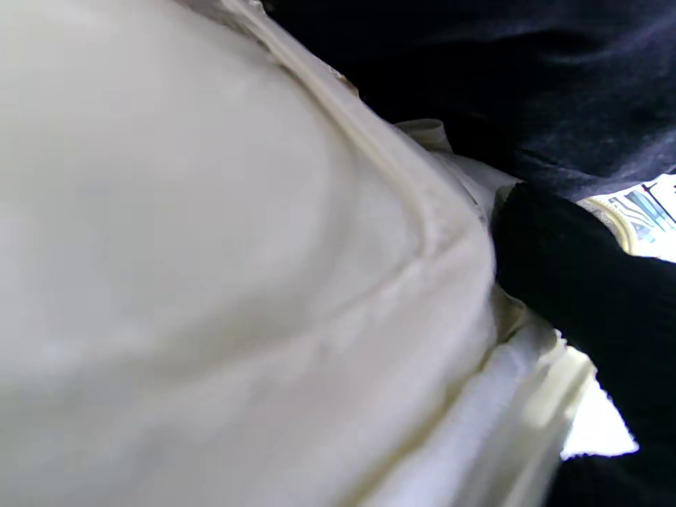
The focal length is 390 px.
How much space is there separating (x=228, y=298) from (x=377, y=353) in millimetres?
28

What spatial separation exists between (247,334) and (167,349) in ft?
0.041

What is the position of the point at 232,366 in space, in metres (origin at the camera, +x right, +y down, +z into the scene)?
(-0.017, 0.019, 0.067)

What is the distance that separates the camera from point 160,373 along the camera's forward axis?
0.213 feet

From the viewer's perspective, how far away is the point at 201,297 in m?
0.070

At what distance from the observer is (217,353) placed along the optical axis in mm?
68

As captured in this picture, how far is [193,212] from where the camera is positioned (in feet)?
0.246

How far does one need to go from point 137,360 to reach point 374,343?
39mm

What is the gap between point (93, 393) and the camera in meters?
0.062

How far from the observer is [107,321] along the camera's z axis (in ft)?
0.215

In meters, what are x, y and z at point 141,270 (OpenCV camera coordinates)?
(-0.033, 0.003, 0.069)

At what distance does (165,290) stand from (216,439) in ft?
0.084

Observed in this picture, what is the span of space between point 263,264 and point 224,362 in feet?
0.059

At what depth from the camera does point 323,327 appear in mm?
72

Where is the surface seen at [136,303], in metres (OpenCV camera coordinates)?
(-0.033, 0.008, 0.067)

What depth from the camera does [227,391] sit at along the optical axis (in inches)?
2.59

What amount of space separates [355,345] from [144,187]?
48mm

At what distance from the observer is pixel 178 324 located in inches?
2.67
